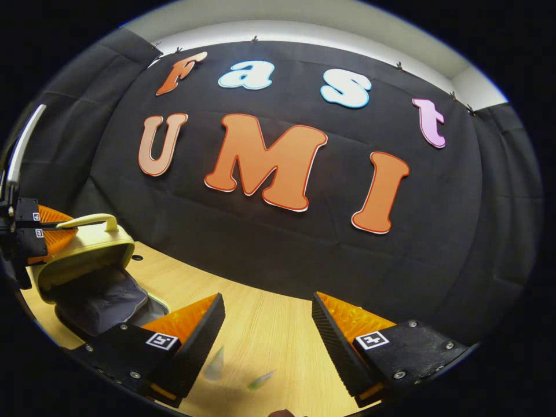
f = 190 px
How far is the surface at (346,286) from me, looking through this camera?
Roughly 0.636 metres.
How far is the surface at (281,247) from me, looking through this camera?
Roughly 0.638 metres.
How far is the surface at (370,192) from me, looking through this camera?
Roughly 0.576 metres.
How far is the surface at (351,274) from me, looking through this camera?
Roughly 0.625 metres.
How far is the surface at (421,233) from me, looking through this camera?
Roughly 0.568 metres.
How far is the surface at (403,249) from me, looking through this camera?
Roughly 0.586 metres.
